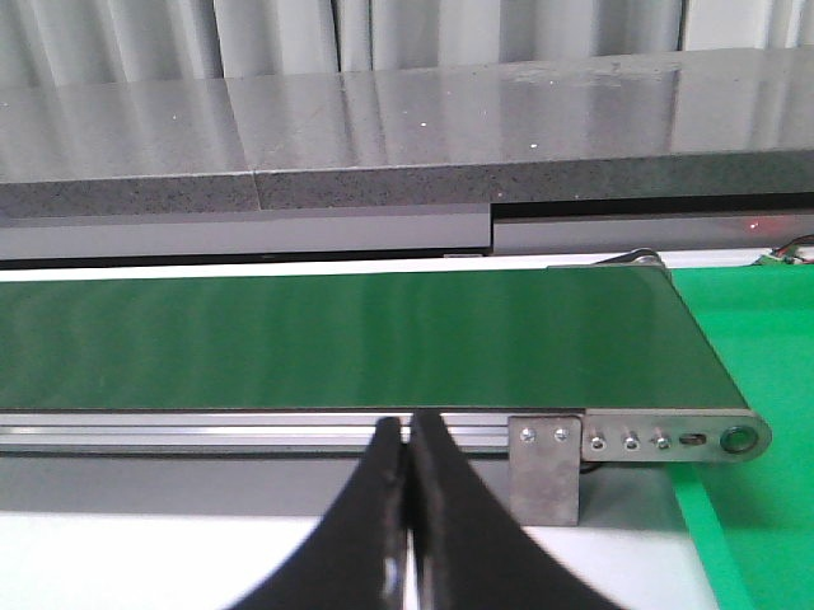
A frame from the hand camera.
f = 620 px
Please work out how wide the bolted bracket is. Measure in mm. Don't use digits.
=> thirty-three millimetres
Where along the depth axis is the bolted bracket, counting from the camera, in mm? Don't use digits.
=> two hundred ninety-eight millimetres
